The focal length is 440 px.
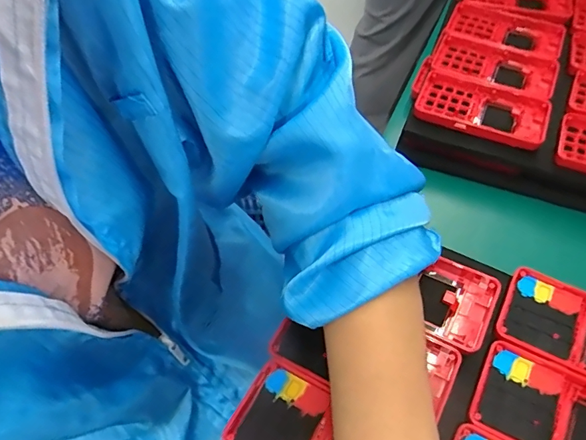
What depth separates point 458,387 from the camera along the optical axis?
0.282 m

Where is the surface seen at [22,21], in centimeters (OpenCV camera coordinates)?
(-8.9, -6.5, 15.9)

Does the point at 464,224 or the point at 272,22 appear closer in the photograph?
the point at 272,22

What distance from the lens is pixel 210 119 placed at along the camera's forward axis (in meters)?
0.227

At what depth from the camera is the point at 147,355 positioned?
33.7 cm

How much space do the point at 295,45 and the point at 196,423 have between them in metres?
0.305

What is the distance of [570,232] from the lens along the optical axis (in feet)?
1.335

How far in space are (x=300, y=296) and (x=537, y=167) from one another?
0.272 meters

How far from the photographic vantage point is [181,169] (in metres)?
0.237

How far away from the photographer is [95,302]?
25.6 centimetres

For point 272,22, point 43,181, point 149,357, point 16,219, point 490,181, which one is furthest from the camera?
point 490,181

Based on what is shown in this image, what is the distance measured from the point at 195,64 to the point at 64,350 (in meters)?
0.175

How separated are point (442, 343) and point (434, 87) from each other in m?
0.271

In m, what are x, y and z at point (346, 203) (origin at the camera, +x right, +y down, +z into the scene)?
(0.030, -0.009, 0.244)

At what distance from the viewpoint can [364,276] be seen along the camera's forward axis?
238 millimetres

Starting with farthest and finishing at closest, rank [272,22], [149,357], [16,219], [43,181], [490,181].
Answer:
1. [490,181]
2. [149,357]
3. [272,22]
4. [16,219]
5. [43,181]

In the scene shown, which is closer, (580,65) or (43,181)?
(43,181)

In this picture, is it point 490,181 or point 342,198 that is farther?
point 490,181

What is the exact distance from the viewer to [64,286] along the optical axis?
234 mm

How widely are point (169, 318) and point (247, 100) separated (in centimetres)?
19.2

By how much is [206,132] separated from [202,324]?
18.1cm

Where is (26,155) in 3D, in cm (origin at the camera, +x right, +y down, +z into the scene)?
(-10.0, -2.4, 18.0)

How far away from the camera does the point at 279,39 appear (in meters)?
0.229
